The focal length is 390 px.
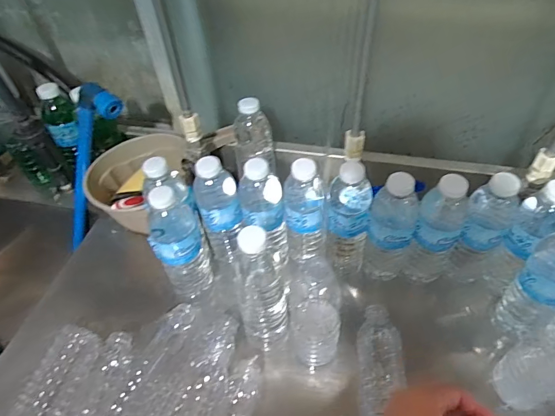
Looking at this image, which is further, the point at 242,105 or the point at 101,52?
the point at 101,52

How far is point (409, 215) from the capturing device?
0.505m

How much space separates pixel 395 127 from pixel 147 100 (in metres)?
0.527

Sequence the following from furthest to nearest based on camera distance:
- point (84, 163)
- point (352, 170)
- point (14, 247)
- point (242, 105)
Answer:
1. point (14, 247)
2. point (84, 163)
3. point (242, 105)
4. point (352, 170)

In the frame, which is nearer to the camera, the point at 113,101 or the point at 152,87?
the point at 113,101

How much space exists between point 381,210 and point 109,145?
1.630ft

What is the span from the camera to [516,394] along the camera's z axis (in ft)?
1.576

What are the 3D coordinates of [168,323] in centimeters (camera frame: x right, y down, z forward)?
(-15.4, 16.4, 56.6)

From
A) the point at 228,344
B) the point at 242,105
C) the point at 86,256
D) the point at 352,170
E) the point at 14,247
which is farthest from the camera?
the point at 14,247

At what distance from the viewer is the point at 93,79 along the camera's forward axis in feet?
2.751

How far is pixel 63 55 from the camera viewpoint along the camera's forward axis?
0.827 metres

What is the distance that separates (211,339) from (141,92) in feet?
1.846

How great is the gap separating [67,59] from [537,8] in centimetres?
91.5

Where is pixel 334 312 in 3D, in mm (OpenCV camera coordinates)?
(89, 162, 609)

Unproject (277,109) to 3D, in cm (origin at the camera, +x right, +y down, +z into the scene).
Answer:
(0.1, -19.7, 78.7)

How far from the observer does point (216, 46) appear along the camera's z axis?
74.5cm

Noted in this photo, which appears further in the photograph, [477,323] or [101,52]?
[101,52]

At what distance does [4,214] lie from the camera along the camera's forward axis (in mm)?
1201

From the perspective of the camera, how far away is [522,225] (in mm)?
490

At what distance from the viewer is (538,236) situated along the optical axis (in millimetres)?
476

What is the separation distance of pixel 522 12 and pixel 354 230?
0.533m

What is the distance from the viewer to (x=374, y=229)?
527 millimetres

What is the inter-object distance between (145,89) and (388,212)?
594 mm
